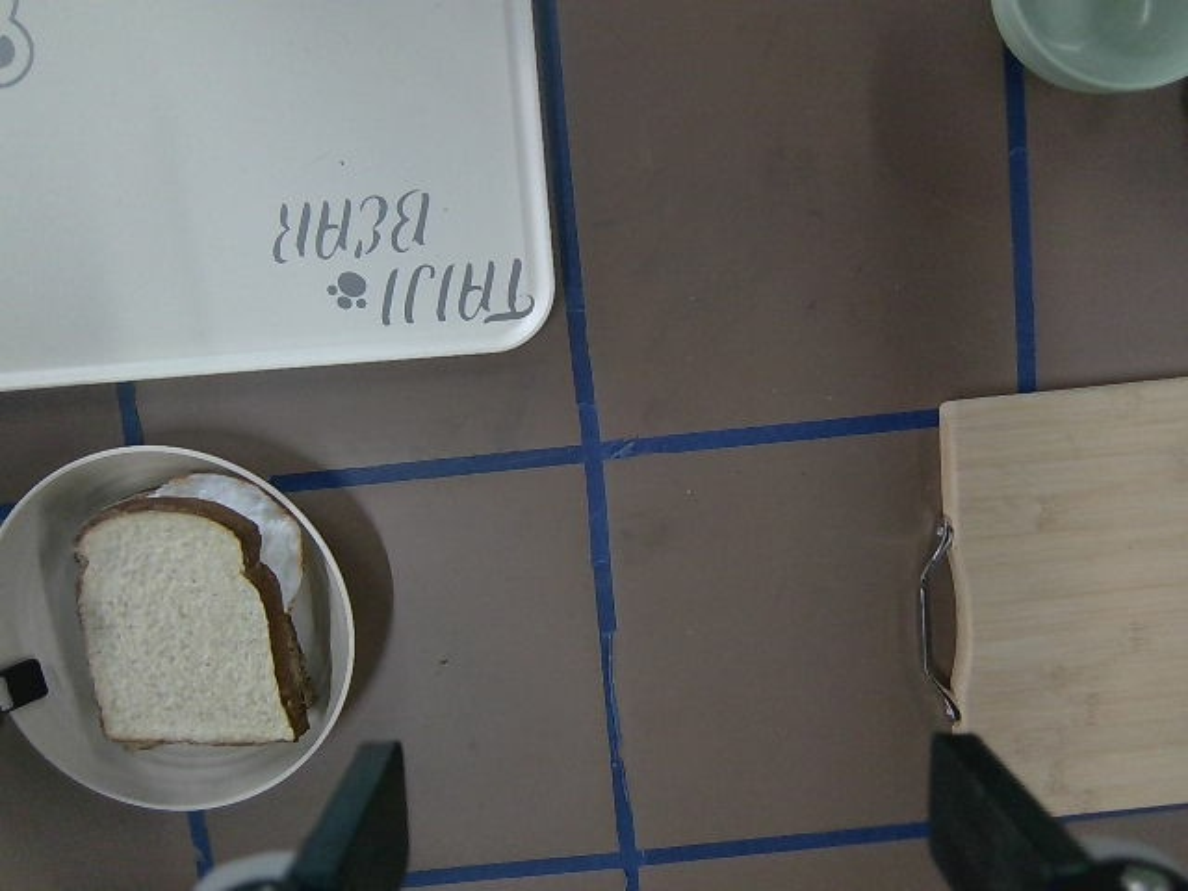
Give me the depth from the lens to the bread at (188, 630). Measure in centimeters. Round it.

44 centimeters

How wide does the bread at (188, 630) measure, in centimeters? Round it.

11 centimeters

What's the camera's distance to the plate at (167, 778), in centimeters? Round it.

48 centimeters

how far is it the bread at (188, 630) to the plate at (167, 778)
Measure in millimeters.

103 millimeters

